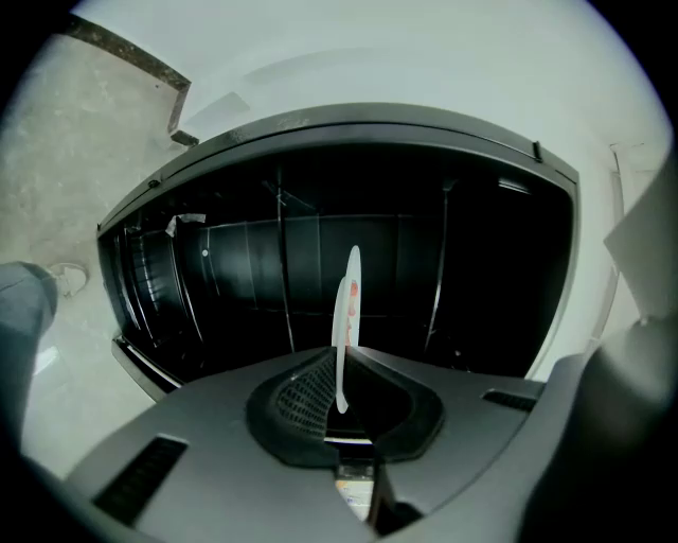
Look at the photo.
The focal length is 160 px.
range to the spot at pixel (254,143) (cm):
10
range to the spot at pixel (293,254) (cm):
43
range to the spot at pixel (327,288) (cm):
44
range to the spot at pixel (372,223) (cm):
39
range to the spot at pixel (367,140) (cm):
9
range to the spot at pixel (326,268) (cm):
43
